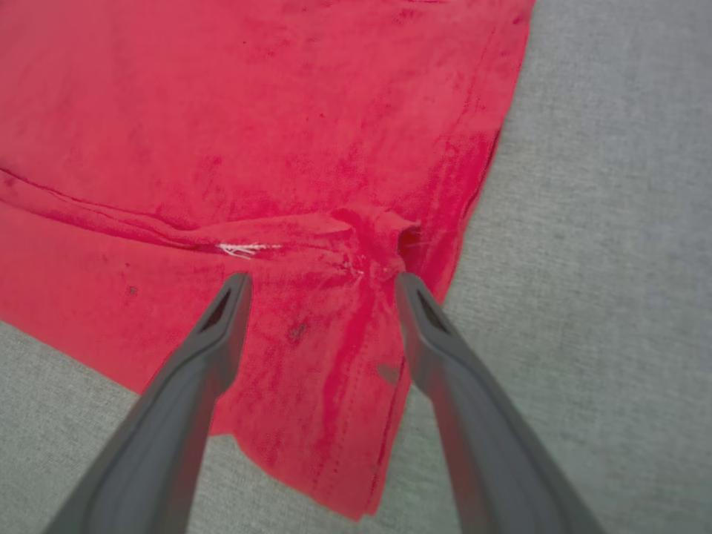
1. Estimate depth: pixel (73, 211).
0.165 m
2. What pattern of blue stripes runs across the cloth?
No stripes; it's plain red.
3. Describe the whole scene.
A red piece of fabric with folds, a few small dark spots and some loose pale threads is spread over a grey, woven-looking surface. Two dark grey gripper fingers extend up from the bottom edge, on either side of the lower part of the fabric. The bare grey surface is visible along the right side and at the lower left.
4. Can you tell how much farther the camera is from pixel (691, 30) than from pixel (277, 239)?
0.028 m
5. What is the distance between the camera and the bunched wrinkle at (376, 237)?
0.142 m
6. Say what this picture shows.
A wrinkled, partly folded red cloth lies on a grey fabric-like surface, with two dark gripper fingers reaching in from the bottom.
